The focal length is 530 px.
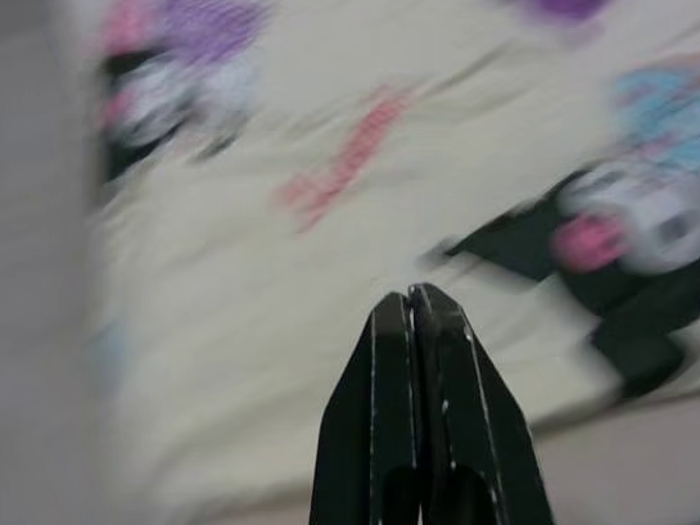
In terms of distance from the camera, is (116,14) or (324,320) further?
(116,14)

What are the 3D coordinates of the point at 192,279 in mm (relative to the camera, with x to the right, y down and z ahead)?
(-125, 14, 424)

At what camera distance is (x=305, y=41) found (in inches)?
19.63

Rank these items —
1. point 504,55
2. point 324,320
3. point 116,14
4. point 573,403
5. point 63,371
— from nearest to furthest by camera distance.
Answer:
1. point 573,403
2. point 324,320
3. point 504,55
4. point 116,14
5. point 63,371

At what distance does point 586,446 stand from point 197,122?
15.99 inches

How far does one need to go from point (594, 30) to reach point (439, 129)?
0.599 feet

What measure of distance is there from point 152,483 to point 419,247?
0.25 m

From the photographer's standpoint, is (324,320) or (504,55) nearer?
(324,320)

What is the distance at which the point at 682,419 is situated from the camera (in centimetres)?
33.1

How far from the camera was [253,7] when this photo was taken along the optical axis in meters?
0.53

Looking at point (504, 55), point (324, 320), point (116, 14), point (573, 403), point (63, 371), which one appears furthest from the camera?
point (63, 371)

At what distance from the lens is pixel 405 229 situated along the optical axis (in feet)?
1.33

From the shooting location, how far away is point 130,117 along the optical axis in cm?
50.8

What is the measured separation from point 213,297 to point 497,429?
1.191 feet

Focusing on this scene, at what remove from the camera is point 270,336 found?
15.21 inches

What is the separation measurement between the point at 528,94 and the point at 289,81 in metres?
0.21

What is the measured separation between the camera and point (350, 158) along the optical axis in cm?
44.5

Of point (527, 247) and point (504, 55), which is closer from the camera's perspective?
point (527, 247)

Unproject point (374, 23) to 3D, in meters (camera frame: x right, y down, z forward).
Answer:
(0.023, -0.227, 0.500)

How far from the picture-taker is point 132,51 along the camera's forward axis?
54.2 cm

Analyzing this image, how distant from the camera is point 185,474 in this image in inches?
14.23

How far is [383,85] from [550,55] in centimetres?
15.3

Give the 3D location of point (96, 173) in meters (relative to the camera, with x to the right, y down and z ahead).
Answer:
(-0.250, -0.088, 0.533)
